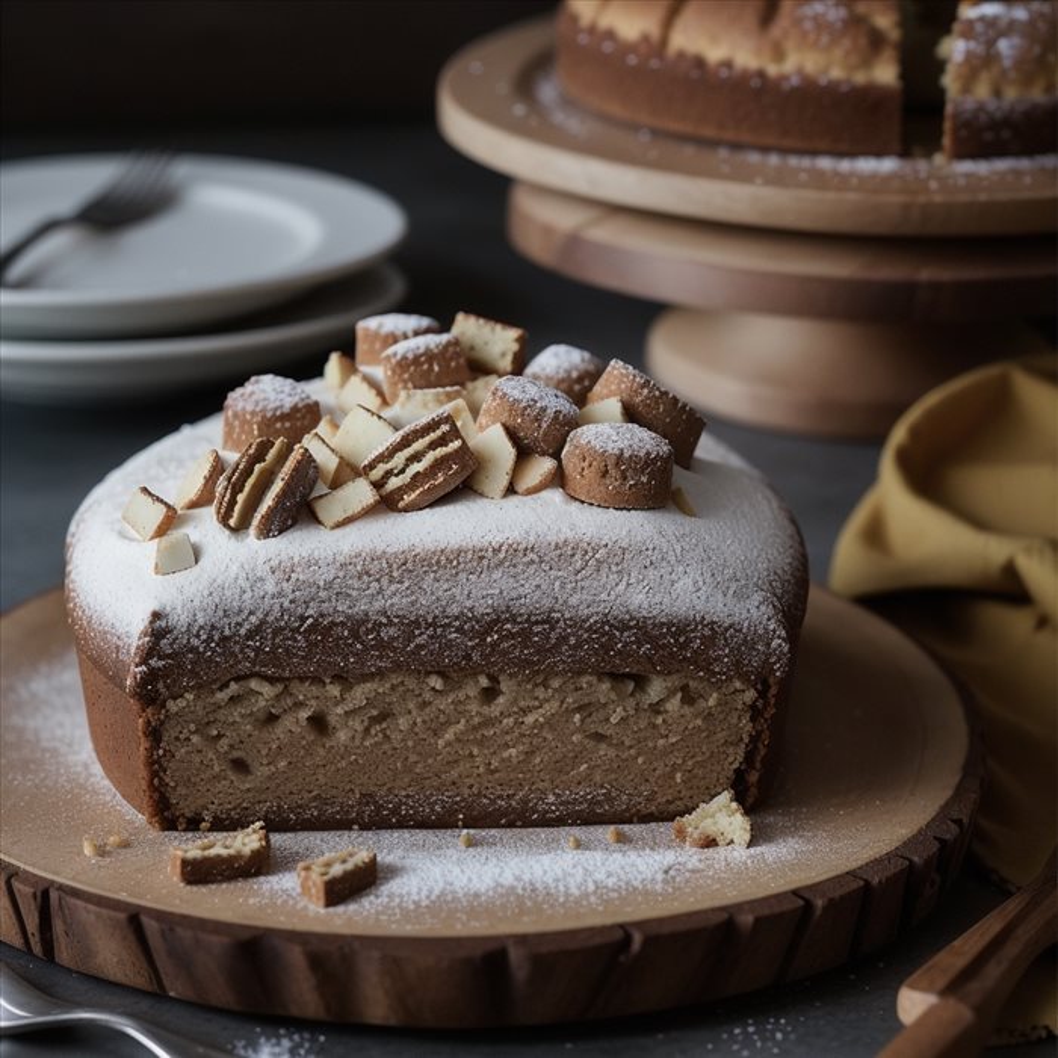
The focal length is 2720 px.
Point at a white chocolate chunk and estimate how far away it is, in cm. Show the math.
Location: (493, 463)
Endpoints: (490, 499), (496, 423)
Apparent size = √((496 − 490)² + (499 − 423)²) = 76 px
Actual size ≈ 1.7 cm
Depth = focal length × actual size / apparent size = 2720 × 1.7 / 76 = 60.8 cm
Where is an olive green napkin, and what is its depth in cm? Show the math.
Location: (981, 593)
Endpoints: (951, 381), (1036, 1028)
Apparent size = √((1036 − 951)² + (1028 − 381)²) = 653 px
Actual size ≈ 17.9 cm
Depth = focal length × actual size / apparent size = 2720 × 17.9 / 653 = 74.6 cm
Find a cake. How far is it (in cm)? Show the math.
Location: (436, 614)
Endpoints: (79, 632), (804, 602)
Apparent size = √((804 − 79)² + (632 − 602)²) = 726 px
Actual size ≈ 16.3 cm
Depth = focal length × actual size / apparent size = 2720 × 16.3 / 726 = 61.1 cm
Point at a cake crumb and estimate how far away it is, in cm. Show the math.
Location: (222, 857)
Endpoints: (170, 869), (268, 847)
Apparent size = √((268 − 170)² + (869 − 847)²) = 100 px
Actual size ≈ 2.2 cm
Depth = focal length × actual size / apparent size = 2720 × 2.2 / 100 = 59.8 cm
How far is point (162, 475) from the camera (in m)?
0.637
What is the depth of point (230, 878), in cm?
58.3
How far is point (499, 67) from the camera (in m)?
0.945
